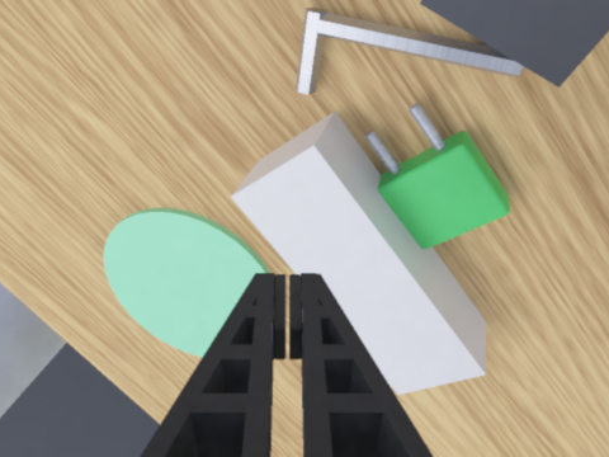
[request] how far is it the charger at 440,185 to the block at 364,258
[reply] 0.038 m
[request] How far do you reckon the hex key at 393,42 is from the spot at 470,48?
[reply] 0.024 m
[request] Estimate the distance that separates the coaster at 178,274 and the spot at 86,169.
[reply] 0.070 m
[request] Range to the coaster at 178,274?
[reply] 0.267 m
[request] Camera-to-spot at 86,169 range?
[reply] 0.248 m
